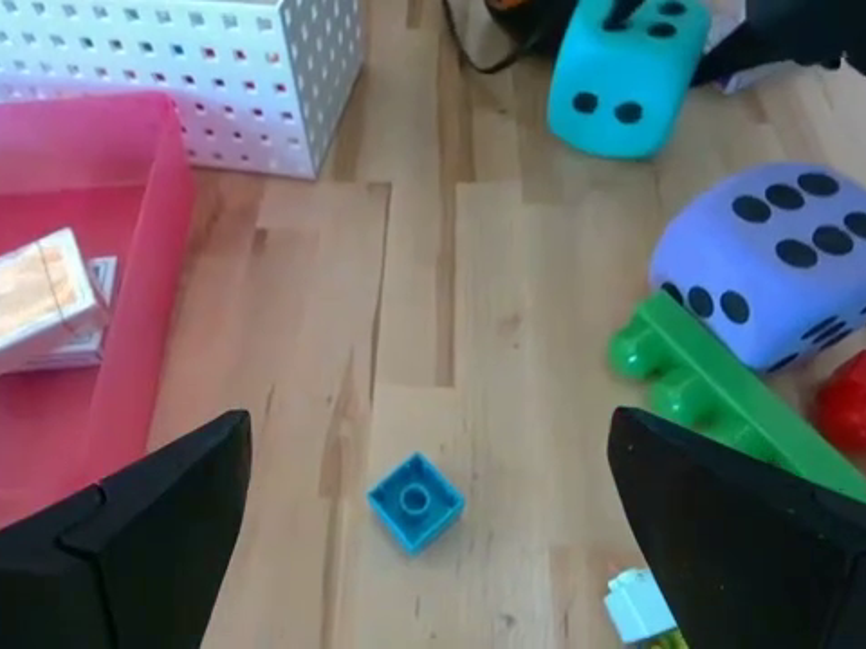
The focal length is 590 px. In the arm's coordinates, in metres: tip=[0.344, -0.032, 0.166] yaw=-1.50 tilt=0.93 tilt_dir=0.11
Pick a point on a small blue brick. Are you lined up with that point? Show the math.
Small blue brick: at (414, 500)
Where the gripper would land if lowered straight down: (431, 592)
Gap right in the picture ≈ -0.006 m
Gap up in the picture ≈ 0.038 m
Picture right, in the arm's axes = (cos(yaw), sin(yaw)) = (cos(-1.50), sin(-1.50)) = (0.071, -0.997)
Picture up, in the arm's axes = (-sin(yaw), cos(yaw)) = (0.997, 0.071)
Move = gap right × picture right + gap up × picture up = -0.006 × (0.071, -0.997) + 0.038 × (0.997, 0.071) = (0.037, 0.009) m
Target = tip + move = (0.344, -0.032) + (0.037, 0.009) = (0.381, -0.023) m
Distance to move = √(0.037² + 0.009²) = 0.038 m
Lined up (within 0.02 m)? 0.038 ≥ 0.02, so no
